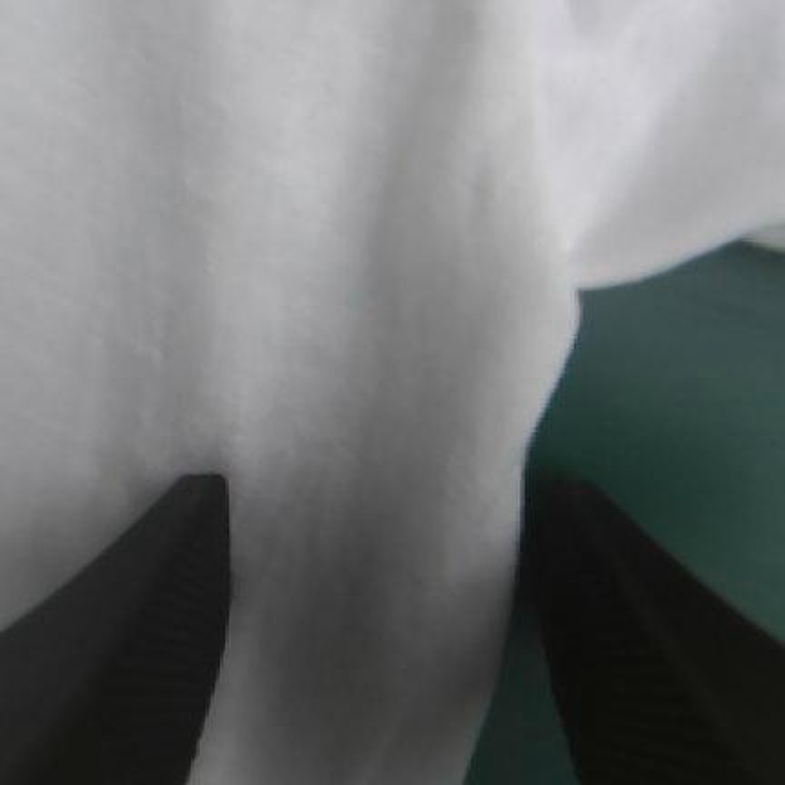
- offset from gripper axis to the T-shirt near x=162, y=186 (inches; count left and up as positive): (+1.2, +1.8)
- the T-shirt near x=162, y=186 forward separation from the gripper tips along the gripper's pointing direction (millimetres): 13
